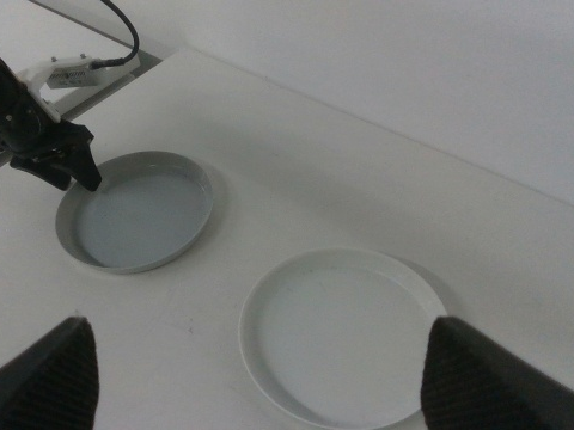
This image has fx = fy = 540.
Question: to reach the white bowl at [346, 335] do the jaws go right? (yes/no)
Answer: yes

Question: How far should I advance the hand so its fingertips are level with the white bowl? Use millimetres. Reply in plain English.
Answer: In the gripper's forward direction, the gap from the tips to the white bowl measures 327 mm.

